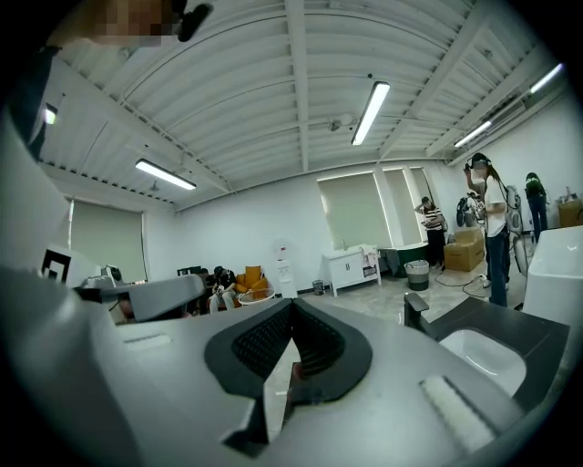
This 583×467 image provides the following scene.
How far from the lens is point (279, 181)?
10.262 feet

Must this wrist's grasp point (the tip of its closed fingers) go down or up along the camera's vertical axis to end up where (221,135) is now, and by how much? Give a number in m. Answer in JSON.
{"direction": "up", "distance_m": 1.417}

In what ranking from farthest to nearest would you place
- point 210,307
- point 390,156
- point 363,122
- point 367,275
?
point 390,156, point 367,275, point 210,307, point 363,122

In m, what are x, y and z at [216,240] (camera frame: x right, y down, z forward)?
(-1.918, 0.245, 3.152)

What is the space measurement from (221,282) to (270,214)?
1.782 meters

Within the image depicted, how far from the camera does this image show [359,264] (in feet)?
7.691

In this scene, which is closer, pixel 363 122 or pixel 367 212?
pixel 363 122

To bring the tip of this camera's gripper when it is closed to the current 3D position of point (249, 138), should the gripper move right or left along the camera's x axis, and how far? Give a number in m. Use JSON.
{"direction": "left", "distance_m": 0.660}

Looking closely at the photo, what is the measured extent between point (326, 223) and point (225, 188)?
2.433m

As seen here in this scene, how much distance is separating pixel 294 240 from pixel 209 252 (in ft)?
7.162

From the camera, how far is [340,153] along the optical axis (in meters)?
2.686

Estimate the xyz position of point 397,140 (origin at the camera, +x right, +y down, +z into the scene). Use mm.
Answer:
(2079, -1783, 2031)

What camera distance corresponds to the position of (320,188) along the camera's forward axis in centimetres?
306.7

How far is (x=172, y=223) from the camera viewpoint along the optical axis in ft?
10.165

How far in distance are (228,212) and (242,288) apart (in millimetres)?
1853

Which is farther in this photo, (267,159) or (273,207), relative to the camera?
(273,207)

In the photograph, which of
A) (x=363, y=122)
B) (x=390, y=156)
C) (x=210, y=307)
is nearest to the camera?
(x=363, y=122)

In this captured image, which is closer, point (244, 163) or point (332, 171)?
point (244, 163)

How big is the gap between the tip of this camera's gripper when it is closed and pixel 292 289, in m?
2.754

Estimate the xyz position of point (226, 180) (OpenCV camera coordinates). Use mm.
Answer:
(-1518, -1147, 2829)

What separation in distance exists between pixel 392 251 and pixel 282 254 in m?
2.079

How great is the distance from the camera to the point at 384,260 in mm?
2401

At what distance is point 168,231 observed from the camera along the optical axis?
2907mm

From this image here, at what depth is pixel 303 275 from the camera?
2.895 m

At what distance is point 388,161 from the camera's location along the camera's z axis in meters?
2.924

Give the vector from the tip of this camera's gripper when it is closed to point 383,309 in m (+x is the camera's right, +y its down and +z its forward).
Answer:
(1.242, 1.023, 1.398)

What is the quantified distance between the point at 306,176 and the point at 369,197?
1.582 meters
